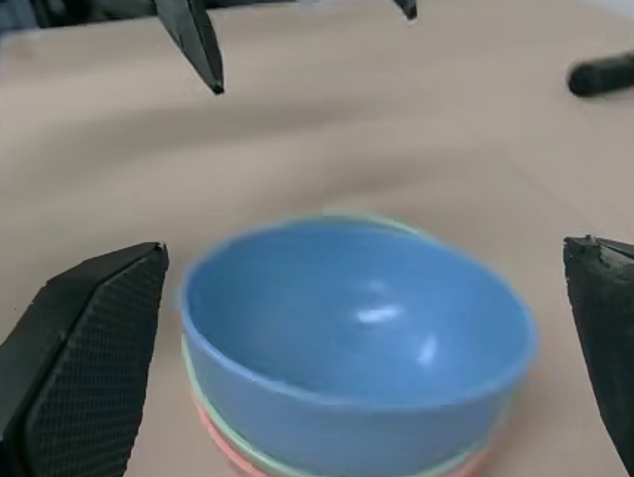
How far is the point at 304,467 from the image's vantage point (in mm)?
197

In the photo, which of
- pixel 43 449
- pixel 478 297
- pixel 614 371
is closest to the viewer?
pixel 43 449

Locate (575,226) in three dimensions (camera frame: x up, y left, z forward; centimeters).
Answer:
(0.8, -17.5, 39.3)

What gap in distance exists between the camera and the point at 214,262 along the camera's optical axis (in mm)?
249

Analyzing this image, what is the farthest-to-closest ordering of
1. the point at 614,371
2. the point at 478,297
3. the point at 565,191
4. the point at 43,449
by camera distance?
the point at 565,191, the point at 478,297, the point at 614,371, the point at 43,449

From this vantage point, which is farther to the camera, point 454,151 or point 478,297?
point 454,151

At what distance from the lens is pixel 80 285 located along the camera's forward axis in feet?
0.25

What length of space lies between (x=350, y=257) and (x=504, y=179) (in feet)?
0.67

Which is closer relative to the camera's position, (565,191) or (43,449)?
(43,449)

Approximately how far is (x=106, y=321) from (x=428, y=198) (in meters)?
0.36

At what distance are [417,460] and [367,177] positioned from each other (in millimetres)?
267

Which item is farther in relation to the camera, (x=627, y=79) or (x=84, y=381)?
(x=627, y=79)

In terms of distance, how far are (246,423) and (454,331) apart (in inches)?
4.22

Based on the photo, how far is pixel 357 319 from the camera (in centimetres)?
28.8

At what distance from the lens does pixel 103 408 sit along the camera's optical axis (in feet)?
0.25

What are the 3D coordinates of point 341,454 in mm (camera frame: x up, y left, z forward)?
(-68, -8, 189)

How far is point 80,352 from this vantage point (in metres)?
0.07

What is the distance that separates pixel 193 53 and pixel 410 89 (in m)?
0.36

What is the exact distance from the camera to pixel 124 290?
0.273ft

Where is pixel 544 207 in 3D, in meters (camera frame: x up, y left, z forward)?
(0.022, -0.161, 0.410)

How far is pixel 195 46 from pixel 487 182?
0.27 meters

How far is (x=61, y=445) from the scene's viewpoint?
0.07 m

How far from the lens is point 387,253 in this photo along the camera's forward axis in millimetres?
282
